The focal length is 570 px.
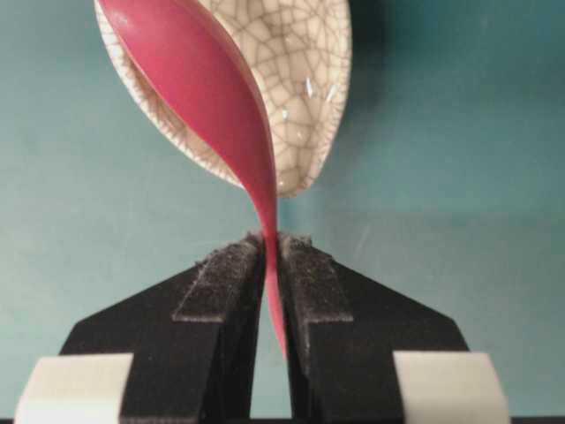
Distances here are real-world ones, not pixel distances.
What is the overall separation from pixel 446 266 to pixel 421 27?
0.090 m

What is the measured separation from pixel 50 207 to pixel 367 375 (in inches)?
6.02

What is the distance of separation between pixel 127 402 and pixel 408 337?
0.134 ft

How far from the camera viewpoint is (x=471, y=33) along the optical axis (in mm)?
172

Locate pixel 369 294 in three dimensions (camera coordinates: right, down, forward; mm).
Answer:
(16, 13, 100)

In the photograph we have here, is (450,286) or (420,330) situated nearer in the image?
(420,330)

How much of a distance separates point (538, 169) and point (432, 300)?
6.4 cm

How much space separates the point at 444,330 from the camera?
3.43 inches

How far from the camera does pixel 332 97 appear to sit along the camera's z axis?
0.516 ft

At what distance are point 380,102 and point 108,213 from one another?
3.93 inches

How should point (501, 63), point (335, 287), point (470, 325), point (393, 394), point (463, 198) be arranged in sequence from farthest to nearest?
point (470, 325), point (463, 198), point (501, 63), point (335, 287), point (393, 394)

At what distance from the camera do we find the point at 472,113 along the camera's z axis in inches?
7.31

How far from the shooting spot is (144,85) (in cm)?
15.5

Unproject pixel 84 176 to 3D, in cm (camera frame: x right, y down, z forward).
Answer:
(-6.5, -1.5, 19.2)

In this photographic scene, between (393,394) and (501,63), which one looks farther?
(501,63)

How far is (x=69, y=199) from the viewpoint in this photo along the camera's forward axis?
19.7cm

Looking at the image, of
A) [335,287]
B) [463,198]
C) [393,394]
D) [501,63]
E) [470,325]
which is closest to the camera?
[393,394]

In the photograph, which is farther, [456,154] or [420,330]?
[456,154]

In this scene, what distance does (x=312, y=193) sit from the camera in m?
0.199

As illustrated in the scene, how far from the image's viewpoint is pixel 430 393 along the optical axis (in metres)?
0.075

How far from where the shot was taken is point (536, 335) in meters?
0.235

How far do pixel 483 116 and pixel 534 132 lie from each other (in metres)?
0.019

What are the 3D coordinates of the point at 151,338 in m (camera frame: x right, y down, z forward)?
(-0.019, 0.017, 0.085)
